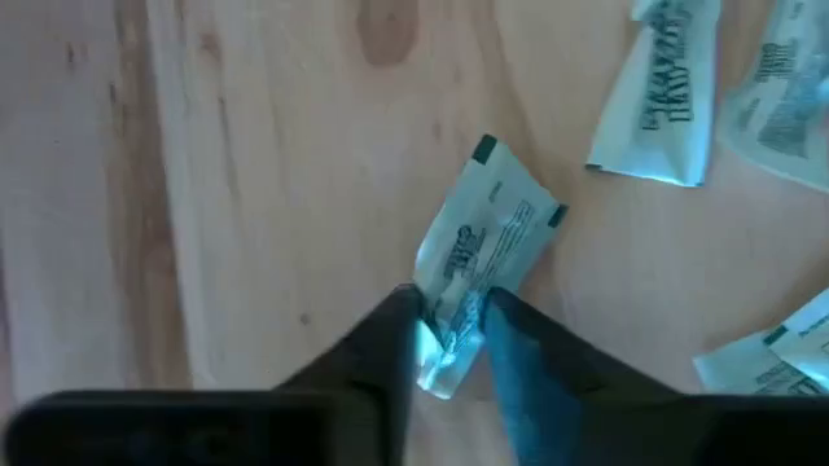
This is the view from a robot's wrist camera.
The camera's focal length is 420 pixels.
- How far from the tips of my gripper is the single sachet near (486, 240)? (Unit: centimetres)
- 2.1 centimetres
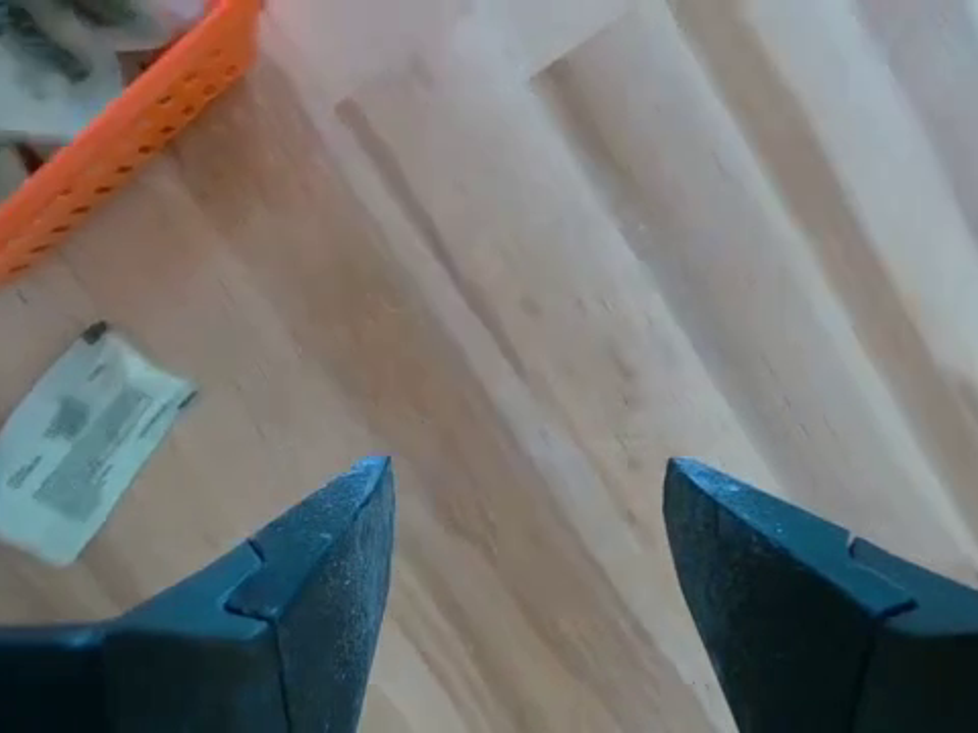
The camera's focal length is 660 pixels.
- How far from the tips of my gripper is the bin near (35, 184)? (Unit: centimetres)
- 10.2 centimetres
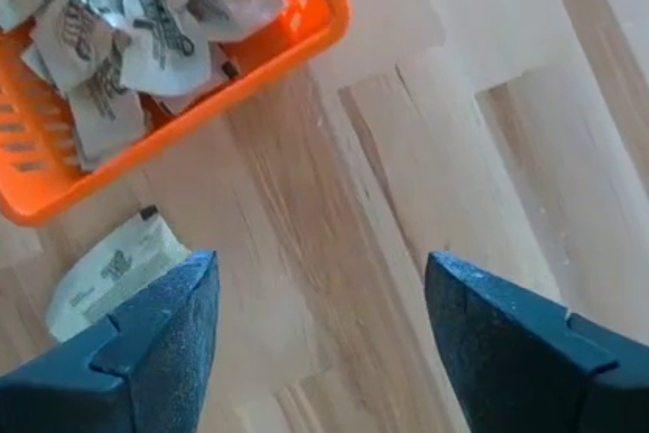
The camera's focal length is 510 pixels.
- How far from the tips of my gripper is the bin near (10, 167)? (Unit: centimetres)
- 10.0 centimetres
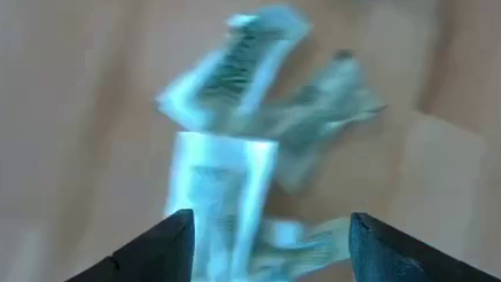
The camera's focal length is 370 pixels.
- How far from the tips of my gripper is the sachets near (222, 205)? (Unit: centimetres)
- 3.6 centimetres
